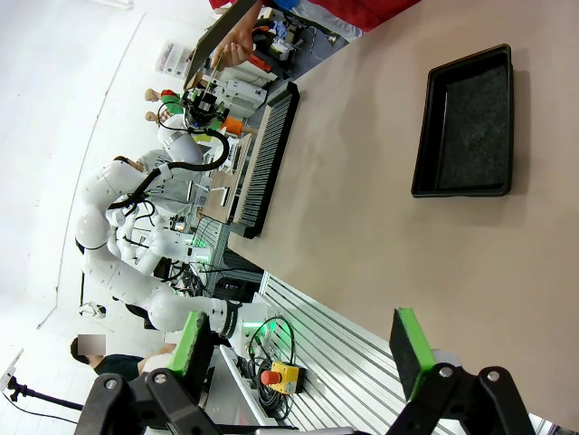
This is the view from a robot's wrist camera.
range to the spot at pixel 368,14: 24.7 inches.
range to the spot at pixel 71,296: 181.4 inches.
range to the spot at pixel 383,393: 21.8 inches.
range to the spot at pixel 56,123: 164.3 inches.
